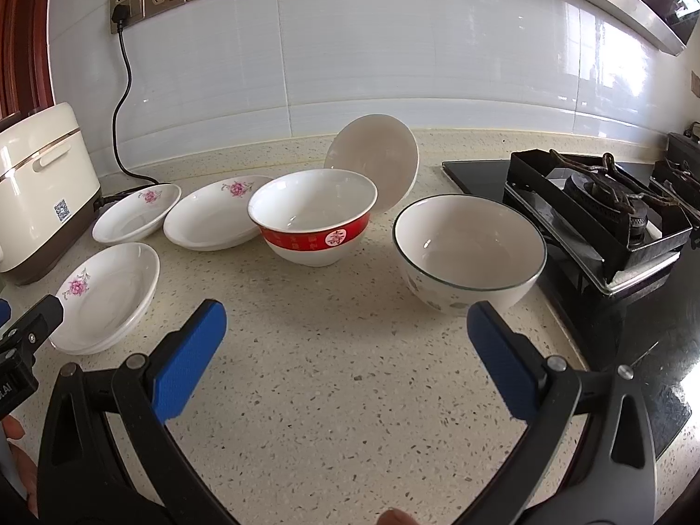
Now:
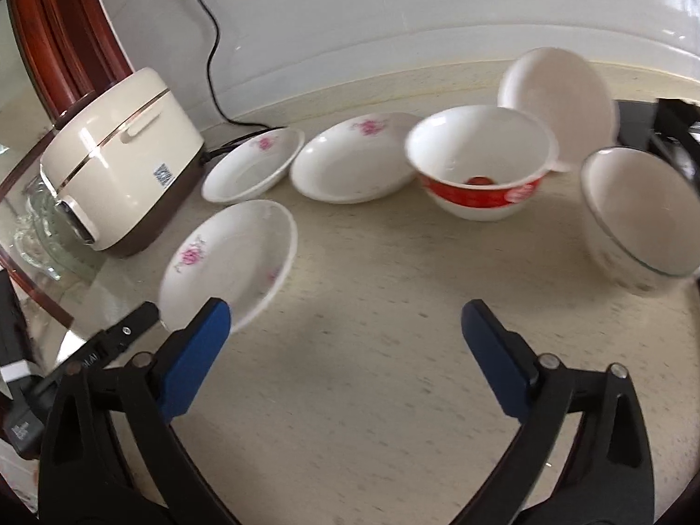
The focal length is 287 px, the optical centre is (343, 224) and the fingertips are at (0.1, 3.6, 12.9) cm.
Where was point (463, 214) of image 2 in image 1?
[290, 258]
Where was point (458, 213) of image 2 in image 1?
[286, 257]
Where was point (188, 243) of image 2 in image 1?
[75, 274]
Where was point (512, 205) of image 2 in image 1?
[331, 249]
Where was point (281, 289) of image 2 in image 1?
[146, 318]
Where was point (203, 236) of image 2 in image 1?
[88, 270]
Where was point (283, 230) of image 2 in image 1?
[150, 269]
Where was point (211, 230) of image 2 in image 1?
[95, 265]
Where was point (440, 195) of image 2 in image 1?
[271, 240]
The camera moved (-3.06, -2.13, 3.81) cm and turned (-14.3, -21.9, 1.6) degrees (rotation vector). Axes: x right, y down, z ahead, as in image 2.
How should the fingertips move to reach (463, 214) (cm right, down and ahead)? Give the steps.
In image 1: (290, 258)
Lens distortion: too large to triangulate
Depth by eye ~ 17.8 cm
Right of the camera ~ 7.9 cm
Down from the camera ~ -0.6 cm
From the fingertips = (right, down, depth) - fingertips = (7.9, -0.6, 17.8) - (0.1, 3.6, 12.9) = (7.8, -4.2, 4.9) cm
Between the fingers? no
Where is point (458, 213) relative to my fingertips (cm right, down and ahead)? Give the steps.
In image 1: (286, 257)
Lens distortion: too large to triangulate
Depth by eye ~ 18.0 cm
Right of the camera ~ 7.7 cm
Down from the camera ~ -0.7 cm
From the fingertips = (right, down, depth) - fingertips = (7.7, -0.7, 18.0) - (0.1, 3.6, 12.9) = (7.6, -4.3, 5.1) cm
Between the fingers? no
